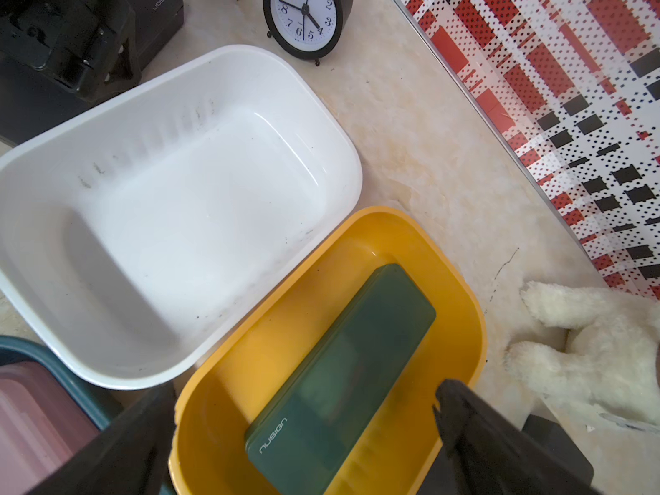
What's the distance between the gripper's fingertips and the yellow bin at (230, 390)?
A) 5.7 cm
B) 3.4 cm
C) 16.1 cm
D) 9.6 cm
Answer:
C)
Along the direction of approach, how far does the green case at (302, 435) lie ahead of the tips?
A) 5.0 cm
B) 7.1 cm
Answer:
B)
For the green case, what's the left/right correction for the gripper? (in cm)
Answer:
left 0.2 cm
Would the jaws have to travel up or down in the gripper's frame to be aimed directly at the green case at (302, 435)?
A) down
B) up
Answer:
A)
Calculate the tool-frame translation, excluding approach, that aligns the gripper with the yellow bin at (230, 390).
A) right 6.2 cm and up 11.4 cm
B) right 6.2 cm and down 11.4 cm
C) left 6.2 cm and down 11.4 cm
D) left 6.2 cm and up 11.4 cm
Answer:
C)
